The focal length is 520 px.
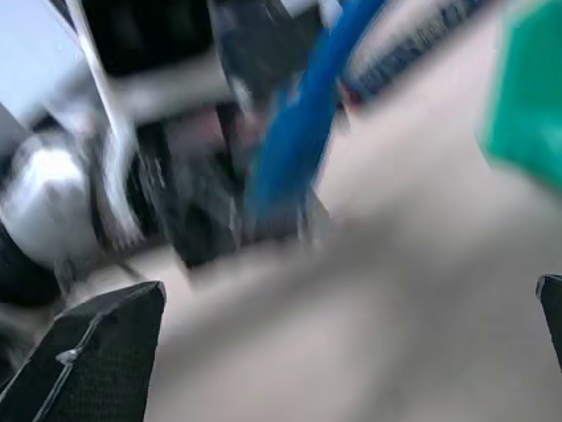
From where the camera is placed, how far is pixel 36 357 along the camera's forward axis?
0.069 meters

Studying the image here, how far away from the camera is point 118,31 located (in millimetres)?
173

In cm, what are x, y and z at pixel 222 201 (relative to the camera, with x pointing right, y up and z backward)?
(-1.9, 0.3, -17.5)

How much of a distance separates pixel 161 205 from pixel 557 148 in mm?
161

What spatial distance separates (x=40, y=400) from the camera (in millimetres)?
62

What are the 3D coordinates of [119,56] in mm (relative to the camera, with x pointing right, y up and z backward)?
(-53, 51, -178)

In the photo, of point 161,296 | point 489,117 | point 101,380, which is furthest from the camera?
point 489,117

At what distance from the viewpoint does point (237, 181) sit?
179 millimetres

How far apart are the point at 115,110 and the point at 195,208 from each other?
1.87 inches

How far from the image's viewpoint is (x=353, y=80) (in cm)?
50.2

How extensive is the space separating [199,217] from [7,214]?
0.562 ft

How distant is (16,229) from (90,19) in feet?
0.541

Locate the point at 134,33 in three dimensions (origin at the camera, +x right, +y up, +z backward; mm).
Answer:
(-48, 58, -175)

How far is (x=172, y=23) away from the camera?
178mm

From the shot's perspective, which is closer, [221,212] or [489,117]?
[221,212]

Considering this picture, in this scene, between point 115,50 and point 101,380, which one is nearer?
point 101,380

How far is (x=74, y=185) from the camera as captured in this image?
0.918 feet

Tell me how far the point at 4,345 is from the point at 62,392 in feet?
1.011

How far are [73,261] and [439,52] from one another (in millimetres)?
374

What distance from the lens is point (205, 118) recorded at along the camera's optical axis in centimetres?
19.6

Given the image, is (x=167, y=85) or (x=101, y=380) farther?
(x=167, y=85)

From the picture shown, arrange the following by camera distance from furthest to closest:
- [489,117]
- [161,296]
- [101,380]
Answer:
[489,117], [161,296], [101,380]

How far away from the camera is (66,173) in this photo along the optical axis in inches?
11.00
